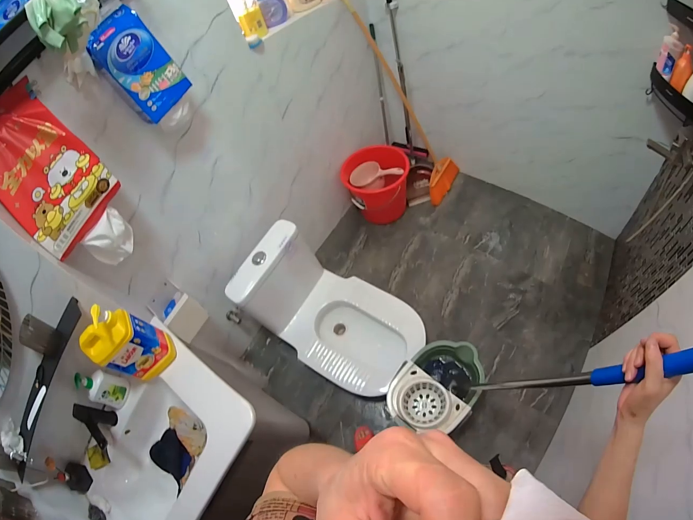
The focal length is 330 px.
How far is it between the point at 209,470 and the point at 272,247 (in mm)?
814

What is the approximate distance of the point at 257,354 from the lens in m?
1.549

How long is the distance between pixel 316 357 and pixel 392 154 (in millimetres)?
1022

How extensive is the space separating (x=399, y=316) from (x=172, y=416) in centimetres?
94.1

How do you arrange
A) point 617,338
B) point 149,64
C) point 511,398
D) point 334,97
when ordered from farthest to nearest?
point 334,97, point 511,398, point 617,338, point 149,64

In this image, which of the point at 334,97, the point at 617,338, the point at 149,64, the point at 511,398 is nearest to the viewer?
the point at 149,64

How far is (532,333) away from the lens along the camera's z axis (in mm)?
1281

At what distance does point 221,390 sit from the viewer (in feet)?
2.261

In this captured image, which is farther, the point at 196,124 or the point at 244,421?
the point at 196,124

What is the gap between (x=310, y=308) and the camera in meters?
1.422

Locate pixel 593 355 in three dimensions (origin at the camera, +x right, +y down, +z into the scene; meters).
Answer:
(1.053, 0.404, 1.073)

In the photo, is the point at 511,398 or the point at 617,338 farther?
the point at 511,398

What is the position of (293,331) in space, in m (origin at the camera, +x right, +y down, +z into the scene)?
(-0.235, 0.314, 1.410)

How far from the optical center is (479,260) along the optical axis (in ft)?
5.004

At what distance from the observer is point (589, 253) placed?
1350 mm

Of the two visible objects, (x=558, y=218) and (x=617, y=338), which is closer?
(x=617, y=338)

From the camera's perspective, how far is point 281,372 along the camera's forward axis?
1.529m

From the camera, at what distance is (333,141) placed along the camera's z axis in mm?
1504

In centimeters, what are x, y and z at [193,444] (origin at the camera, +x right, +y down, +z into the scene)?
(-40.4, 46.6, 68.0)

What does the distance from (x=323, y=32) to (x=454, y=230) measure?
1.152 meters

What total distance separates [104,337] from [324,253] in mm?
1232

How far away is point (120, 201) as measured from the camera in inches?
30.92

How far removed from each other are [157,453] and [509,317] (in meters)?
1.470
